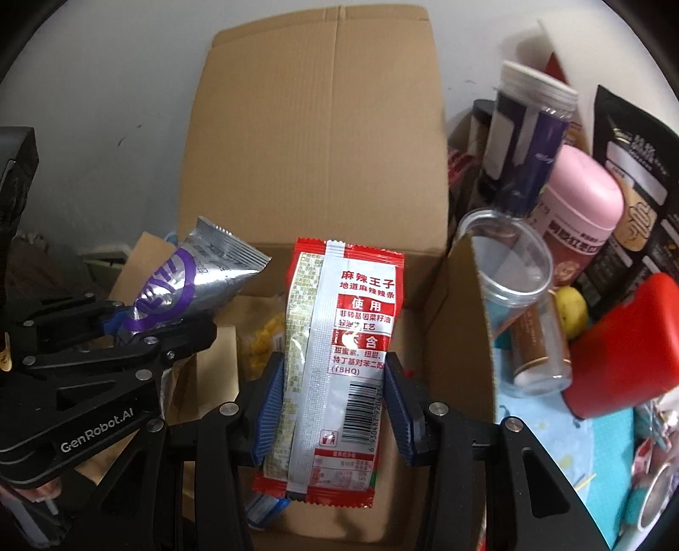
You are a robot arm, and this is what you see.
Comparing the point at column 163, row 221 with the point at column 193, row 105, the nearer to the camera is the point at column 193, row 105.
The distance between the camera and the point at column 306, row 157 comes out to 0.177m.
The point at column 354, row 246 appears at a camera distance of 0.137m.
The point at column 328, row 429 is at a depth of 0.100m.
